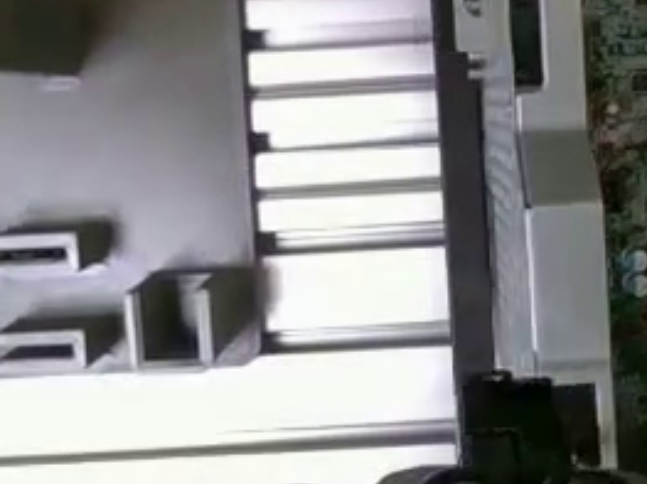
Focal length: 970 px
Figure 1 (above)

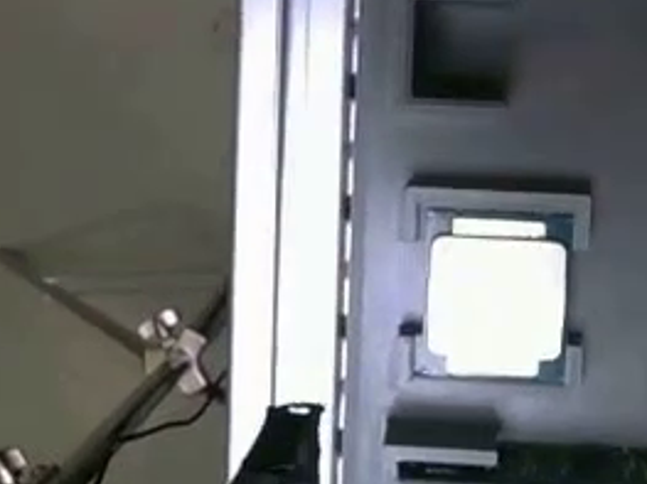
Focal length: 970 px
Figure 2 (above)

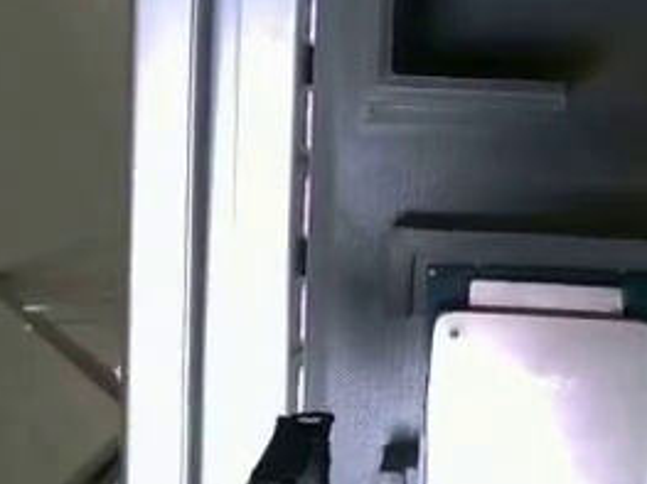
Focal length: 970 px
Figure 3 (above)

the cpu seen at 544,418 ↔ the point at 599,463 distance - 1.3 cm
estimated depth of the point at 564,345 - 17.2 cm
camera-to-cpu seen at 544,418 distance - 17.4 cm
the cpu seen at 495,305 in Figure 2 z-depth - 28.8 cm
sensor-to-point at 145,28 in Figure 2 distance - 110.4 cm
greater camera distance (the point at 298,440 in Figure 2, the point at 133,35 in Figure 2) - The point at 133,35 in Figure 2
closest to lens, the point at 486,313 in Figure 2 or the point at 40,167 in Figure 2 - The point at 486,313 in Figure 2
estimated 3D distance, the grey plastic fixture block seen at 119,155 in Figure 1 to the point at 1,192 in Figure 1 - 4.7 cm
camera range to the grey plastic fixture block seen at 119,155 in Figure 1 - 37.0 cm
